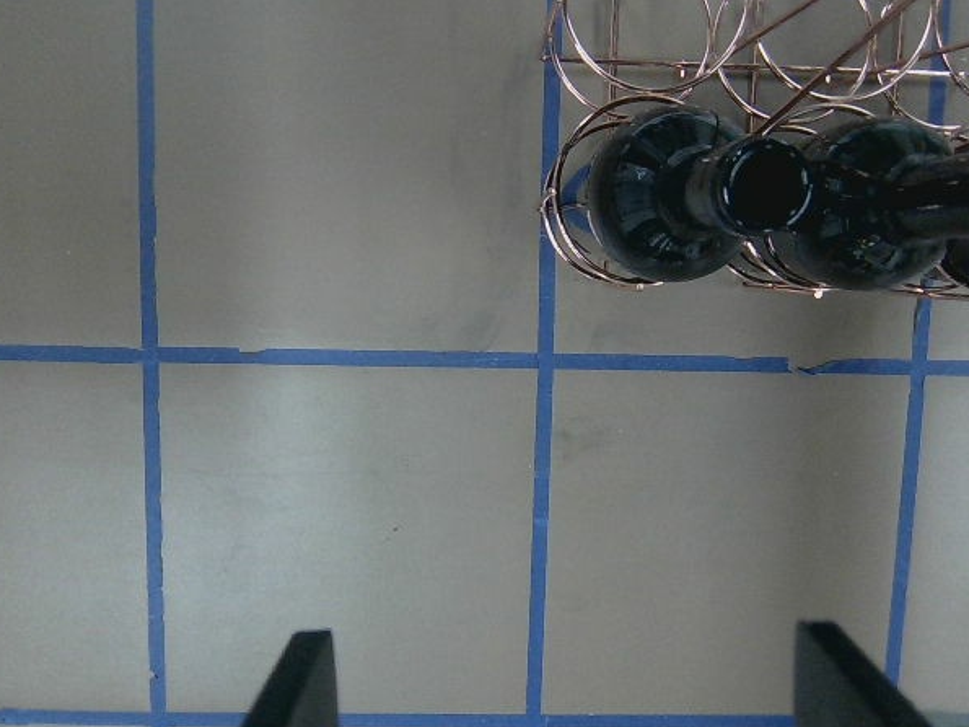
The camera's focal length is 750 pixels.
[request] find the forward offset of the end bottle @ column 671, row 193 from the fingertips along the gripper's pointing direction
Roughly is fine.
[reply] around 0.12 m
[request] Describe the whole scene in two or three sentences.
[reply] A pale grey surface is marked into a grid with strips of blue tape. In the upper right, dark glass bottles sit in a coppery wire rack made of looped rings. Two dark, blurry gripper fingers show at the bottom edge.
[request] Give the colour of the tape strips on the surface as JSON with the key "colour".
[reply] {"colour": "blue"}
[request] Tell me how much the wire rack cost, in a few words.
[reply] Can't tell from the photo.
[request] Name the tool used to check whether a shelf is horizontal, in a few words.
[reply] A spirit level.
